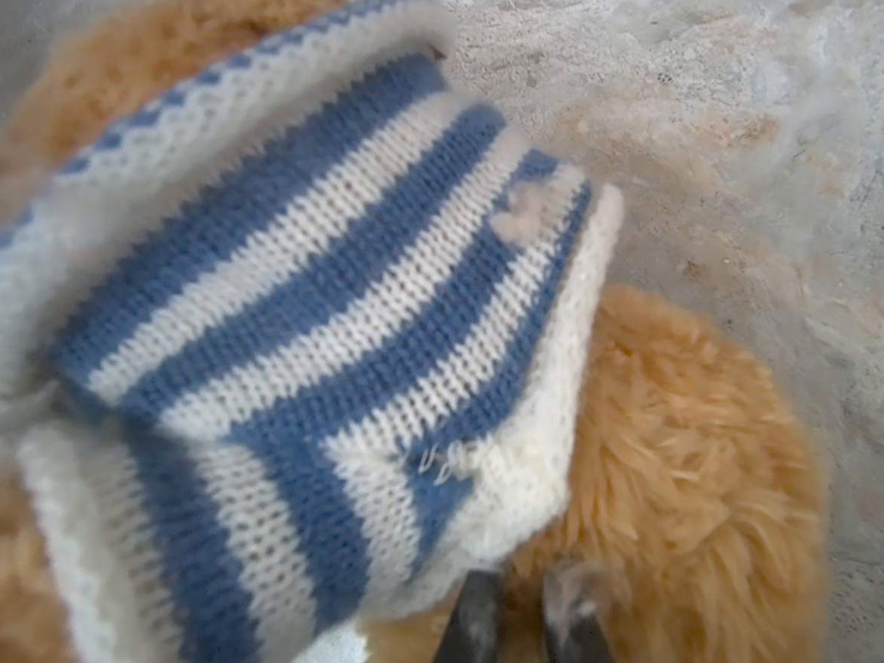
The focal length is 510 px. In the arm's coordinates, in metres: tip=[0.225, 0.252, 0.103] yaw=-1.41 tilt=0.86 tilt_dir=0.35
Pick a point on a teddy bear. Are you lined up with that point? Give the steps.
Teddy bear: at (666, 486)
Spot straight below the gripper: (504, 584)
Offset right in the image ≈ 0.030 m
Offset up in the image ≈ 0.015 m
Image right, in the arm's axes = (cos(yaw), sin(yaw)) = (cos(-1.41), sin(-1.41)) = (0.160, -0.987)
Image up, in the arm's axes = (-sin(yaw), cos(yaw)) = (0.987, 0.160)
Move = offset right × image right + offset up × image up = 0.030 × (0.160, -0.987) + 0.015 × (0.987, 0.160) = (0.020, -0.027) m
Target = tip + move = (0.225, 0.252) + (0.020, -0.027) = (0.245, 0.225) m
Length of the move = √(0.020² + (-0.027)²) = 0.034 m
Lined up (within 0.02 m)? 0.034 ≥ 0.02, so no
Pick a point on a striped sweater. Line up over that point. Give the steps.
Striped sweater: at (267, 340)
Spot straight below the gripper: (504, 584)
Offset right in the image ≈ -0.026 m
Offset up in the image ≈ 0.034 m
Image right, in the arm's axes = (cos(yaw), sin(yaw)) = (cos(-1.41), sin(-1.41)) = (0.160, -0.987)
Image up, in the arm's axes = (-sin(yaw), cos(yaw)) = (0.987, 0.160)
Move = offset right × image right + offset up × image up = -0.026 × (0.160, -0.987) + 0.034 × (0.987, 0.160) = (0.029, 0.031) m
Target = tip + move = (0.225, 0.252) + (0.029, 0.031) = (0.254, 0.283) m
Length of the move = √(0.029² + 0.031²) = 0.042 m
Lined up to begin with (within 0.02 m)? 0.042 ≥ 0.02, so no
